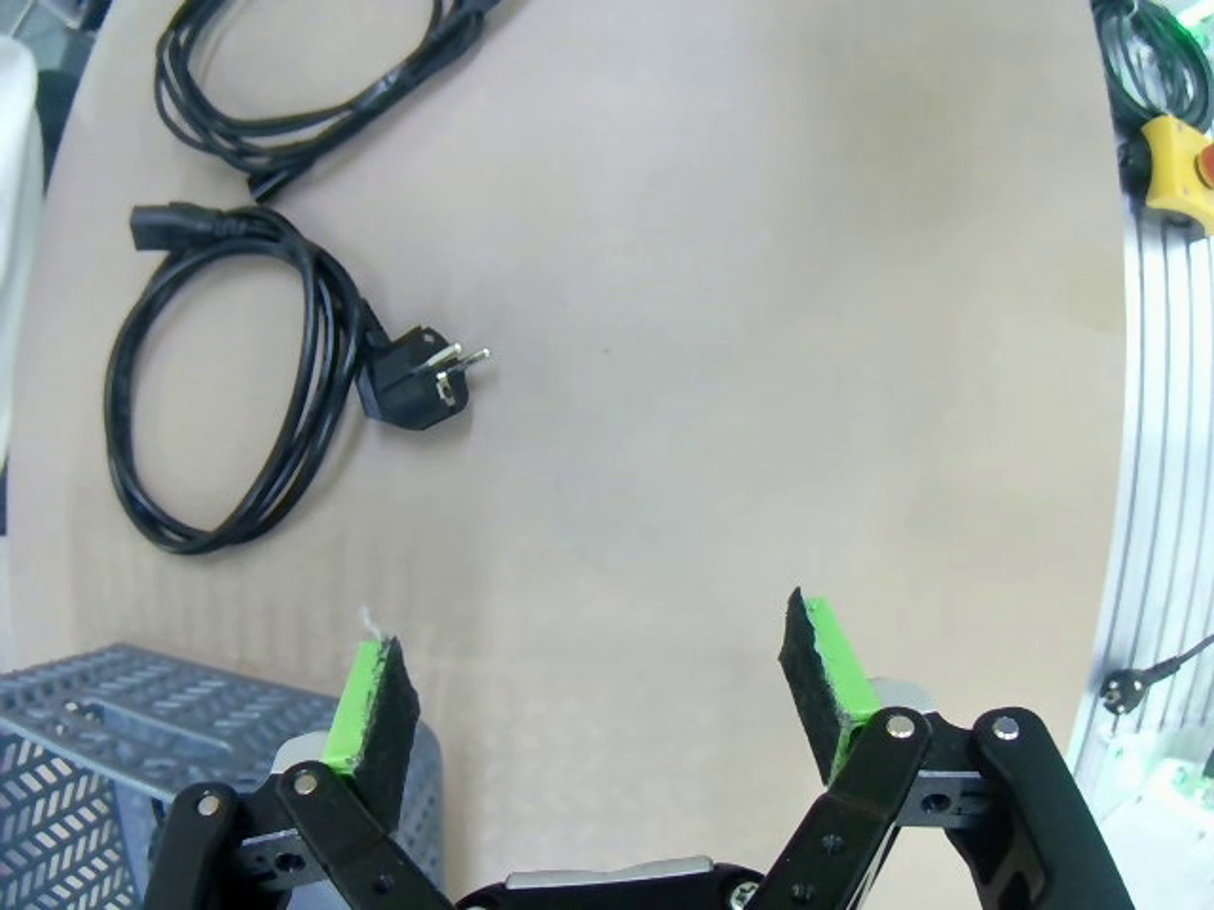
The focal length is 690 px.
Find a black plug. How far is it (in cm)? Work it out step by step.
Position in the image: (410, 380)
Opposite edges: (402, 427), (432, 331)
Apparent span = sqrt((432 - 402)**2 + (427 - 331)**2) = 101 px
Real span ~ 4.0 cm
Depth = focal length * real span / apparent span = 690 * 4.0 / 101 = 27.3 cm
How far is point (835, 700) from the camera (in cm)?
10.3
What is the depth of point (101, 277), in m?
0.288
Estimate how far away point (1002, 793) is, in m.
0.078
